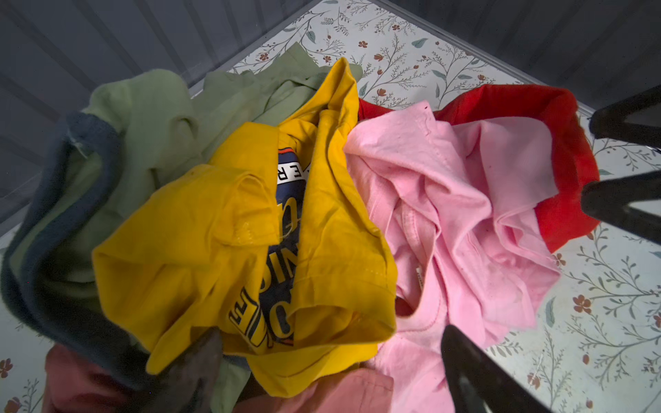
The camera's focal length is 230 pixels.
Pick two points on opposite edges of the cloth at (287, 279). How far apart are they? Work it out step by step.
Physical span: about 16.3 cm
Endpoints: (209, 162), (347, 367)
Span in pixels = sqrt((347 - 209)^2 + (367 - 162)^2) = 247 px
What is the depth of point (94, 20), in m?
0.278
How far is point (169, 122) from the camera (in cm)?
12.6
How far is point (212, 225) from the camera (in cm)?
11.7
